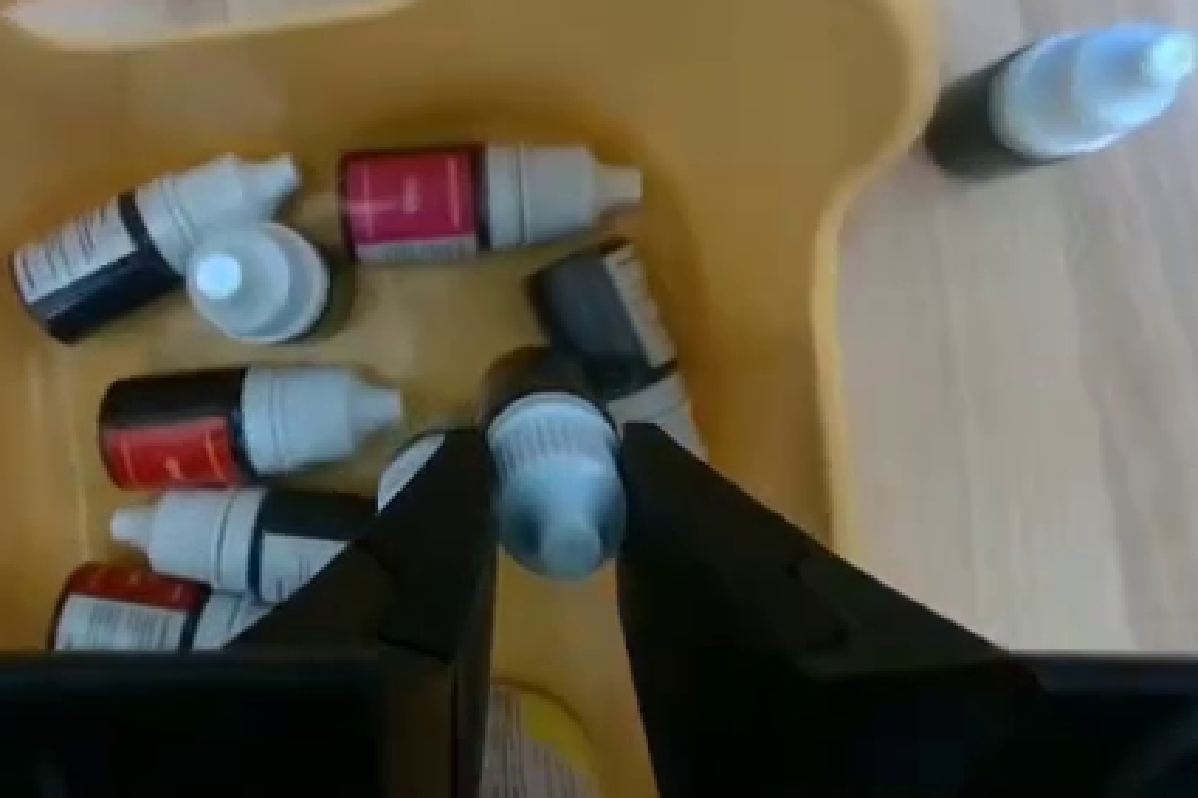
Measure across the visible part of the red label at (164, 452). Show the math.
Real span ≈ 2.1 cm
Opposite edges: (105, 452), (232, 452)
Apparent span = 232 − 105 = 127 px
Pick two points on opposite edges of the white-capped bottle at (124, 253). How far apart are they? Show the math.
Real span ≈ 4.8 cm
Opposite edges: (27, 304), (295, 165)
Apparent span = √((295 − 27)² + (304 − 165)²) = 302 px
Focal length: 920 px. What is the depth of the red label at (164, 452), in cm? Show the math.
Depth = focal length × real span / apparent span = 920 × 2.1 / 127 = 15.2 cm
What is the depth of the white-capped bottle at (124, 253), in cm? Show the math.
Depth = focal length × real span / apparent span = 920 × 4.8 / 302 = 14.6 cm
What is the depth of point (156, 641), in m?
0.145
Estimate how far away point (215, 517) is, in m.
0.147
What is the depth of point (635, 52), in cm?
12.5
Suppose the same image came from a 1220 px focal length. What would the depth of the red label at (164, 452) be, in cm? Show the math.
Depth = focal length × real span / apparent span = 1220 × 2.1 / 127 = 20.2 cm
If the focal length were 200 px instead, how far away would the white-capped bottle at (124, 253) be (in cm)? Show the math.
Depth = focal length × real span / apparent span = 200 × 4.8 / 302 = 3.2 cm
